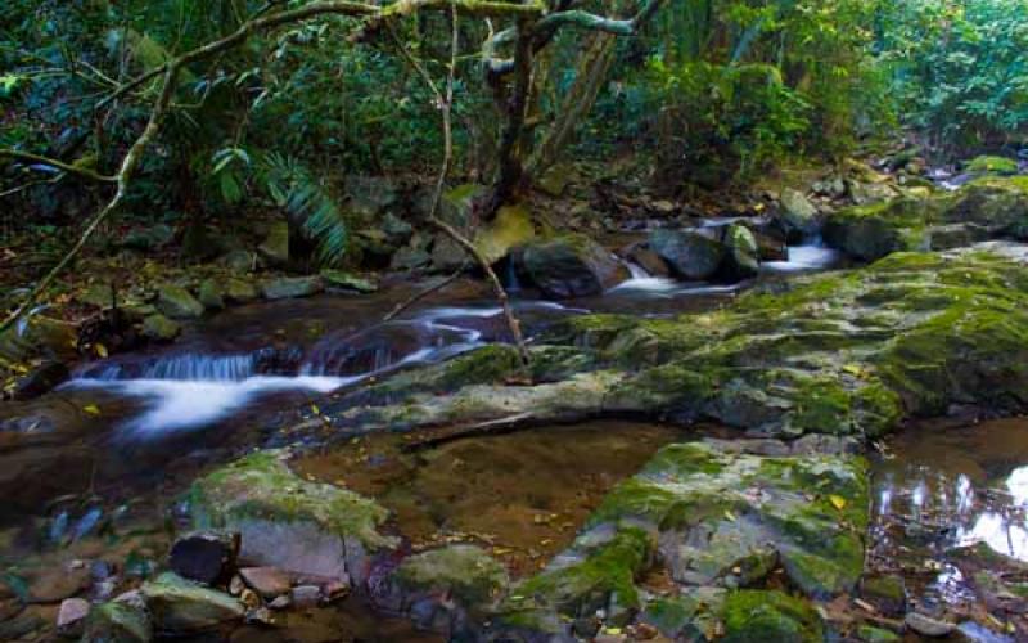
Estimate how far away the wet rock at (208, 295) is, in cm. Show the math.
Edge pixels: (210, 279), (210, 308)
True size: about 28.6 cm
Apparent size = 308 - 279 = 29 px
Focal length: about 830 px
Depth = focal length * true size / apparent size = 830 * 28.6 / 29 = 818.6 cm
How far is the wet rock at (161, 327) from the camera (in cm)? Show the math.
Edge pixels: (141, 327), (181, 327)
True size: about 33.9 cm
Apparent size = 181 - 141 = 40 px
Depth = focal length * true size / apparent size = 830 * 33.9 / 40 = 703.4 cm
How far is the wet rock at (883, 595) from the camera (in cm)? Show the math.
Edge pixels: (858, 594), (907, 594)
True size: about 17.4 cm
Apparent size = 907 - 858 = 49 px
Depth = focal length * true size / apparent size = 830 * 17.4 / 49 = 294.7 cm
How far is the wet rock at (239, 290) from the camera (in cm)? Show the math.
Edge pixels: (224, 286), (258, 295)
True size: about 35.2 cm
Apparent size = sqrt((258 - 224)^2 + (295 - 286)^2) = 35 px
Depth = focal length * true size / apparent size = 830 * 35.2 / 35 = 834.7 cm
